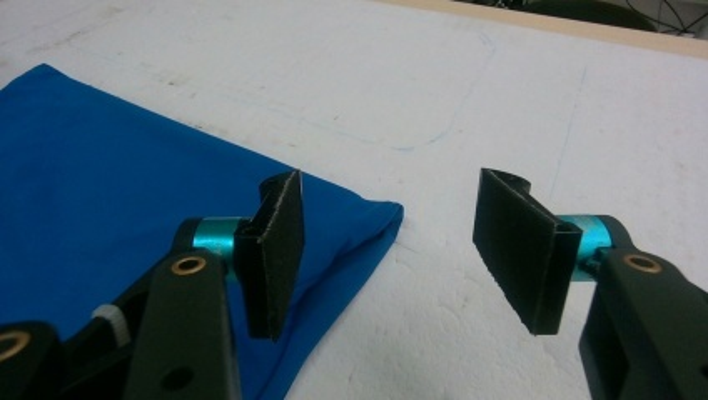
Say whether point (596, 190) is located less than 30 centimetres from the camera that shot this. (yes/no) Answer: Yes.
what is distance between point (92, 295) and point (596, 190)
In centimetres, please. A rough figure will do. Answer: 27 centimetres.
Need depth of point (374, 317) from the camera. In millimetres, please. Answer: 164 millimetres.
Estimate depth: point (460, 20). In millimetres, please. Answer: 345 millimetres.
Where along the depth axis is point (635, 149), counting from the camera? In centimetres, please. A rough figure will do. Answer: 22 centimetres.
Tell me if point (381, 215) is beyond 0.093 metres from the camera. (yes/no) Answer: Yes.
